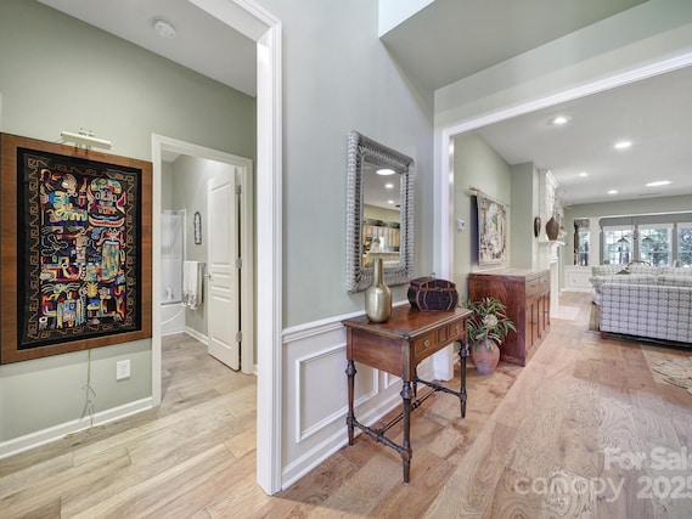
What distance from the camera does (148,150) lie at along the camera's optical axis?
2.11 metres

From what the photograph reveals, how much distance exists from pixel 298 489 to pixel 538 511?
3.56 feet

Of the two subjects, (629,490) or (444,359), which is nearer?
(629,490)

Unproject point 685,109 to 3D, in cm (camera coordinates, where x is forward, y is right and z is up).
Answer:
(292, 335, 148)

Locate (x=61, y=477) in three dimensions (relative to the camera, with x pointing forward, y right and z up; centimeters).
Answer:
(146, -147, -113)

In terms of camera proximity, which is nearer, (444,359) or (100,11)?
(100,11)

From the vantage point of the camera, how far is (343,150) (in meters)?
1.67

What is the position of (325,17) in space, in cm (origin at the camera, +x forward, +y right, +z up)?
(159, -12, 134)

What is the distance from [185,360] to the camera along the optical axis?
3.10m

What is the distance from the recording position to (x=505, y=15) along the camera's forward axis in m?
1.76

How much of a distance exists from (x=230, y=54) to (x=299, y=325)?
2.07 metres

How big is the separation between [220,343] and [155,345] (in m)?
0.95

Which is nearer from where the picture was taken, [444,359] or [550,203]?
[444,359]

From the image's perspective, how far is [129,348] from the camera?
80.6 inches

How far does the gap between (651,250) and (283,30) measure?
35.0 ft

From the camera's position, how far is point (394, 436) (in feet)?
5.94

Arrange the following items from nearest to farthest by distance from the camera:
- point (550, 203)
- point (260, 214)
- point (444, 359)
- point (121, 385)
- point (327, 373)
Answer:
1. point (260, 214)
2. point (327, 373)
3. point (121, 385)
4. point (444, 359)
5. point (550, 203)

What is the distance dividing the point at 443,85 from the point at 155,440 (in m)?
3.39

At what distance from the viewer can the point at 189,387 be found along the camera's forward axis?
2.46 metres

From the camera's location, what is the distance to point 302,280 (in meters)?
1.49

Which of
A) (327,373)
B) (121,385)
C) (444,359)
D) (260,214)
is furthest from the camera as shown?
(444,359)

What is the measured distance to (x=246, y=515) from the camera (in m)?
1.24

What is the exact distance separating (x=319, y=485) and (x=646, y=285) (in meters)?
4.46
